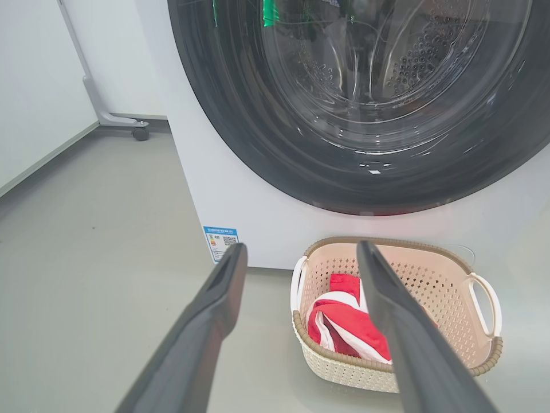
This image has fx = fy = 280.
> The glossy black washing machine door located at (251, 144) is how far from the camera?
About 39.1 centimetres
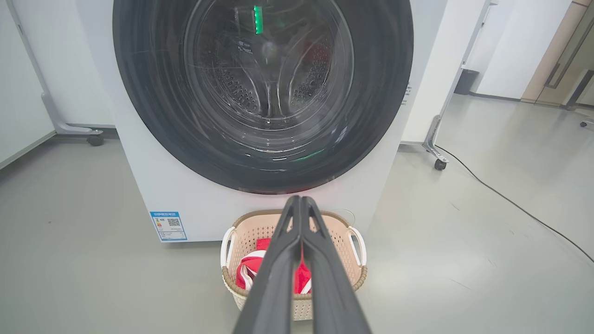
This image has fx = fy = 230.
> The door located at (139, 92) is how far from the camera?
About 36.3 centimetres
